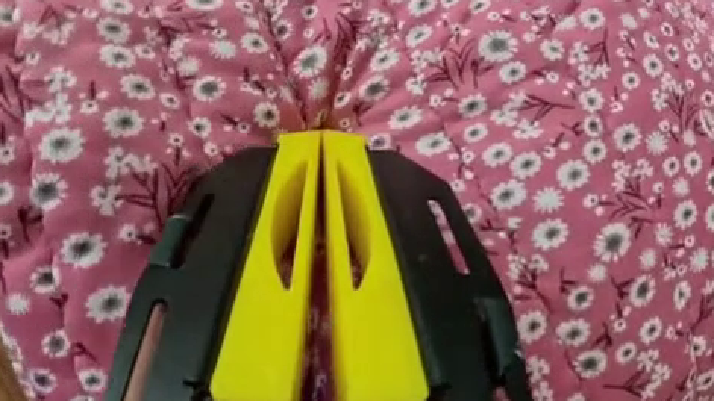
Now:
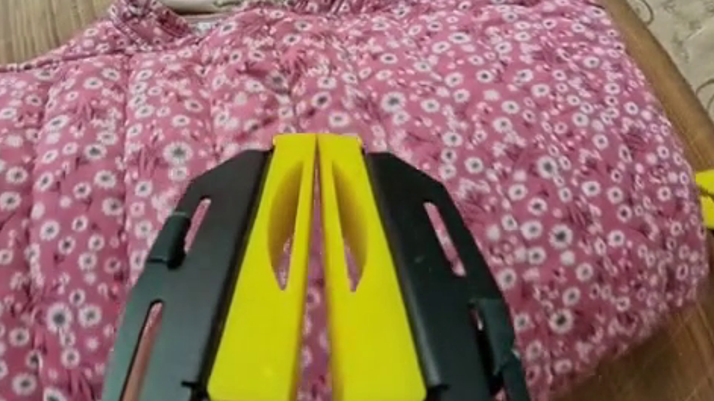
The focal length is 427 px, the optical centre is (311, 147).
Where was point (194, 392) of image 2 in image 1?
on the gripper
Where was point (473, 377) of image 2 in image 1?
on the gripper
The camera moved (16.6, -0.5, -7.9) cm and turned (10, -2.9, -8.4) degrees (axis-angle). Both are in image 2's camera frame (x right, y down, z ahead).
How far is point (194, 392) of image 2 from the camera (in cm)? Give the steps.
In image 1: it moves with the camera, so can't triangulate
Depth by eye ≈ 6.1 cm
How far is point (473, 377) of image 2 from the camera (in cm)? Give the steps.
In image 1: it moves with the camera, so can't triangulate
Depth by eye ≈ 6.3 cm
